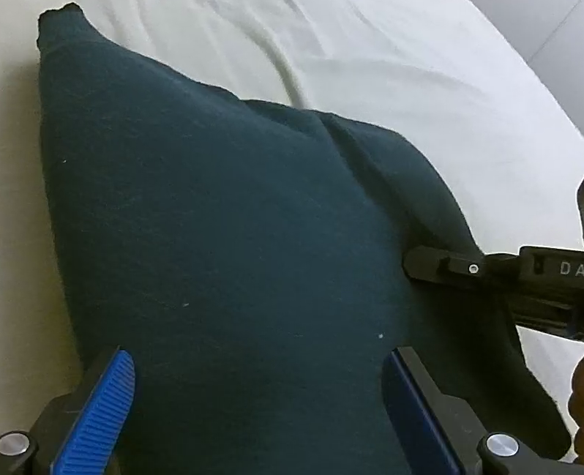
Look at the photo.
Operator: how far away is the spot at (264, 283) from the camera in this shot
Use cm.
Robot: 20.0 cm
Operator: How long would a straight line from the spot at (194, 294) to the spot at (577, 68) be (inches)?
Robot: 72.3 in
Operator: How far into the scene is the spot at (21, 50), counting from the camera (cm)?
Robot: 26.3 cm
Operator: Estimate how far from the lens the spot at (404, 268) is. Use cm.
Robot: 25.8 cm
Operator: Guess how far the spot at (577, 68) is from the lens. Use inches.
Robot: 56.1 in
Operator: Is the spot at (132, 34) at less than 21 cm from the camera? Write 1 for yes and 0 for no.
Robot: 0
